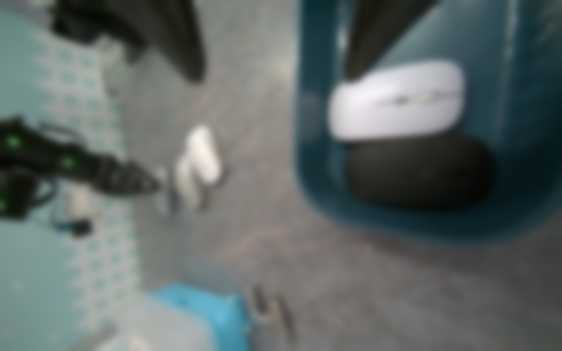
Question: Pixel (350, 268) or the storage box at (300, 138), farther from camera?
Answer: pixel (350, 268)

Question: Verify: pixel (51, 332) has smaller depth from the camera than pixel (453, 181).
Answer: no

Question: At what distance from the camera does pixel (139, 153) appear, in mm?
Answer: 549

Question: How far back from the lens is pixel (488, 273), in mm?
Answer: 170

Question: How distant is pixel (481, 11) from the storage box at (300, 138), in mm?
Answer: 166

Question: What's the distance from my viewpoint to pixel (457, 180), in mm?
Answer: 157

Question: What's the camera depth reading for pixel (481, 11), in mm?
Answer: 153

